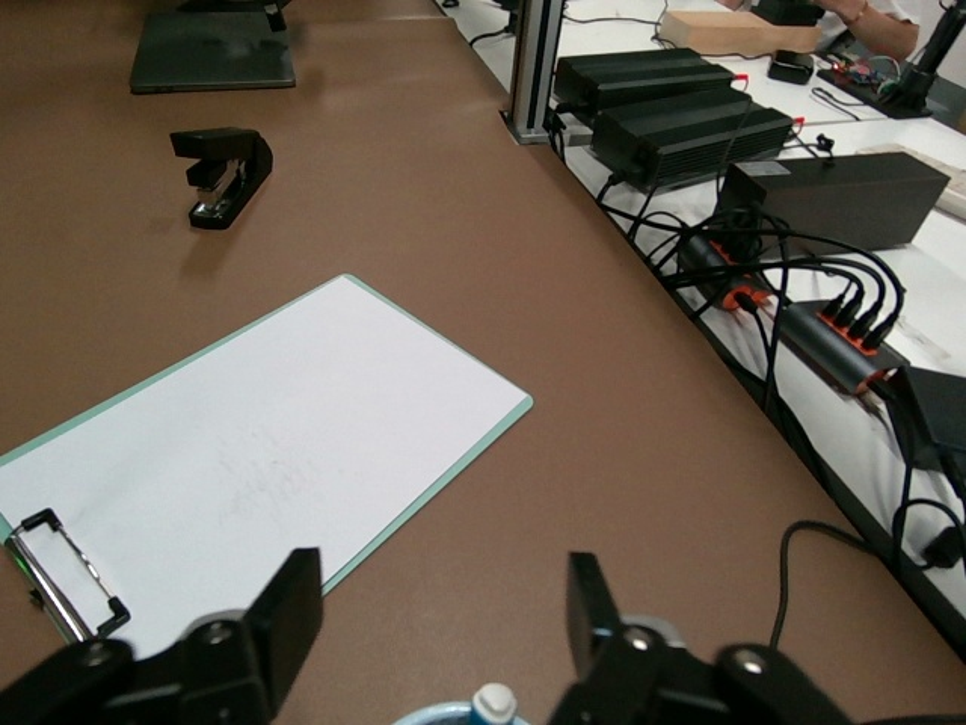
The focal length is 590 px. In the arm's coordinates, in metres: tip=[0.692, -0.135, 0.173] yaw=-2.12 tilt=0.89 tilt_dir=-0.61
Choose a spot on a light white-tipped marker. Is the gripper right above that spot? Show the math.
Light white-tipped marker: pixel (494, 704)
Where the gripper would land: below the picture
Error right in the picture ≈ 0.018 m
Error up in the picture ≈ -0.017 m (as if seen from straight overhead; perspective puts the point's pixel above the landing spot)
Picture right, in the arm's axes = (cos(yaw), sin(yaw)) = (cos(-2.12), sin(-2.12)) = (-0.522, -0.853)
Picture up, in the arm's axes = (-sin(yaw), cos(yaw)) = (0.853, -0.522)
Move = error right × picture right + error up × picture up = 0.018 × (-0.522, -0.853) + (-0.017) × (0.853, -0.522) = (-0.024, -0.006) m
Target = tip + move = (0.692, -0.135) + (-0.024, -0.006) = (0.668, -0.141) m
Distance to move = √((-0.024)² + (-0.006)²) = 0.025 m
Lined up (within 0.02 m)? 0.025 ≥ 0.02, so no
